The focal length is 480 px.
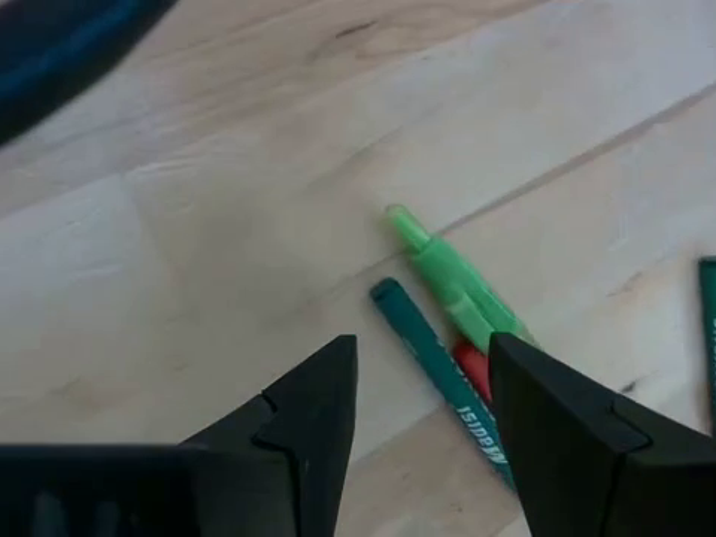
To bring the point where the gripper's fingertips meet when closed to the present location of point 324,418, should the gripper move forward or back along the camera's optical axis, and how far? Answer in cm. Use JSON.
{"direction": "back", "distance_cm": 3.8}

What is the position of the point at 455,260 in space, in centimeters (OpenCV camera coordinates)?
(2.5, -0.2, 12.3)

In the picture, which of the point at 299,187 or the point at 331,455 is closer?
the point at 331,455

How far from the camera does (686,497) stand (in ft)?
0.15

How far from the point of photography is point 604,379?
5.92 inches

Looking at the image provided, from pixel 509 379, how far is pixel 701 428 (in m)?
0.13

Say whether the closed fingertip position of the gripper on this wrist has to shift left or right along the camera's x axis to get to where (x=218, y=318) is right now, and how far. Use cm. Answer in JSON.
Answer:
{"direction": "left", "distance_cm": 4.7}

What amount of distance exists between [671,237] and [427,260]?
0.10 m

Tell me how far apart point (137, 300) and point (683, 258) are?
168 mm

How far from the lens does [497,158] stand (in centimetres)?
13.2

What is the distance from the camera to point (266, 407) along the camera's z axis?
0.07 m

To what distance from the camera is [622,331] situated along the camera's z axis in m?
0.15

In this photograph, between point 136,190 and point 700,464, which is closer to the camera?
point 700,464

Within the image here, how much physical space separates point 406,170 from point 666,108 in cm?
9.7

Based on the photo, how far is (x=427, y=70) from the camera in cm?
12.4

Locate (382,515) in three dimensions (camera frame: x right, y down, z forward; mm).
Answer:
(7, 66, 128)

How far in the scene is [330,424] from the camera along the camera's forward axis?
76 millimetres

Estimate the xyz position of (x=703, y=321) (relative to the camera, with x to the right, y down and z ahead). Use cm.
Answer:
(12.3, 1.9, 16.4)

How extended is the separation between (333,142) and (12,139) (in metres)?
0.07

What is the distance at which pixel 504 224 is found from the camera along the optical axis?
0.13 meters

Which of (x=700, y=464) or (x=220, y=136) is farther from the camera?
(x=220, y=136)

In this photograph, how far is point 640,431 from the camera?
0.199 ft

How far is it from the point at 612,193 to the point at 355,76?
0.289ft

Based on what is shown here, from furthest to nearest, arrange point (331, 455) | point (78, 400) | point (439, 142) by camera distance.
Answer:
point (439, 142)
point (78, 400)
point (331, 455)

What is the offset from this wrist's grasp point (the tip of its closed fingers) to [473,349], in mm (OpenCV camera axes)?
(15, 2, 19)

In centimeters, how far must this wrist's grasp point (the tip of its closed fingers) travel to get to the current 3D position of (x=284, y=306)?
3.6

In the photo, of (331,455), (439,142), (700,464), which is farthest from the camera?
(439,142)
